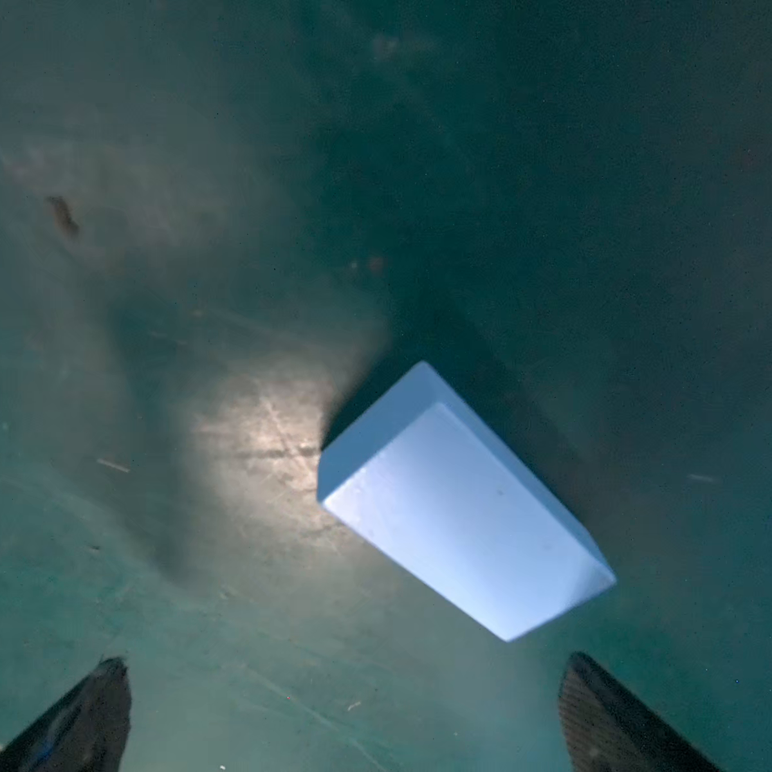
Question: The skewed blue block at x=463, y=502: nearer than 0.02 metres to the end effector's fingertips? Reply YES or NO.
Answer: NO

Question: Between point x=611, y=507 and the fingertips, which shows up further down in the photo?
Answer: the fingertips

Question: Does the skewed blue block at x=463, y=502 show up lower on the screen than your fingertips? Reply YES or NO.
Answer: NO

